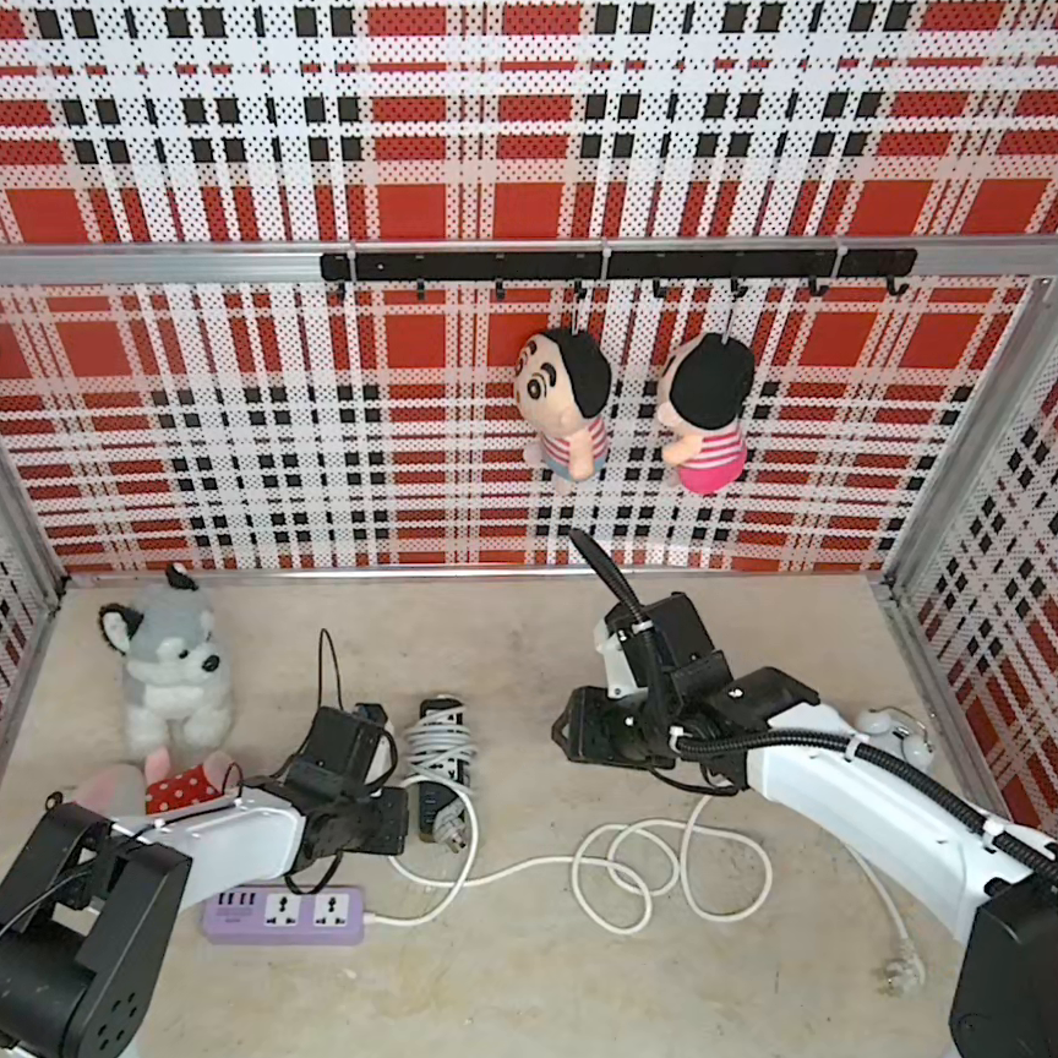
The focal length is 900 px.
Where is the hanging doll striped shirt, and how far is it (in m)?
(562, 377), 0.929 m
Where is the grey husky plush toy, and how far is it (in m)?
(176, 702), 0.997 m
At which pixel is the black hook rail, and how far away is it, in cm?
(740, 265), 90.9 cm
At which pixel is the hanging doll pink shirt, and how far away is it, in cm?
(701, 425), 98.5 cm
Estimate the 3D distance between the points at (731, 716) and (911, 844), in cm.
14.2
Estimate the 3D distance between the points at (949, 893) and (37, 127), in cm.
96.3
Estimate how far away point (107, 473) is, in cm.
114.5
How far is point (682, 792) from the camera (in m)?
0.759
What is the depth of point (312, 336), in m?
1.006
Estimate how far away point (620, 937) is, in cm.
90.9
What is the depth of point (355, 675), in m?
1.140
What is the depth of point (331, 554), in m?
1.284
